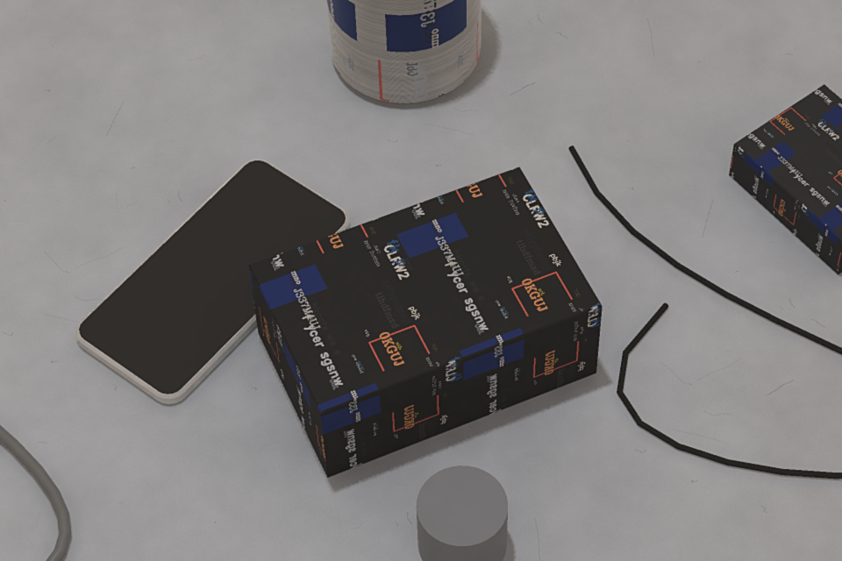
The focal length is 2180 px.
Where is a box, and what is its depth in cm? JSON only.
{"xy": [425, 320], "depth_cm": 109.8}
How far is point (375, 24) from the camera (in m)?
1.203
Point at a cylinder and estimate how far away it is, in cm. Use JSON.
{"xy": [462, 516], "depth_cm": 106.3}
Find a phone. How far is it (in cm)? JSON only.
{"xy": [204, 281], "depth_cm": 118.4}
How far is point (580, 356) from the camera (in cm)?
113.3
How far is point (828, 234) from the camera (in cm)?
117.3
